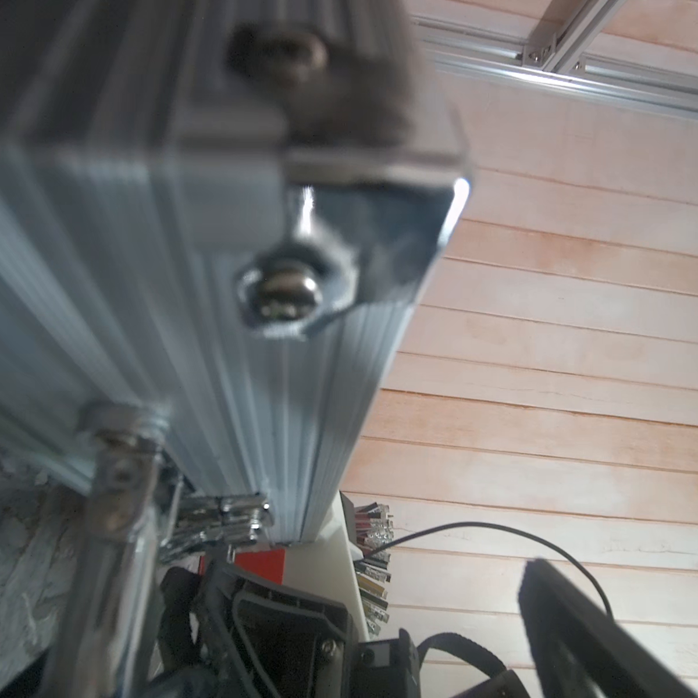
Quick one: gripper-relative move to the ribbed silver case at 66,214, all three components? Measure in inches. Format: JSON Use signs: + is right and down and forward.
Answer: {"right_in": -1.0, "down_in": -3.3, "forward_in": -1.0}
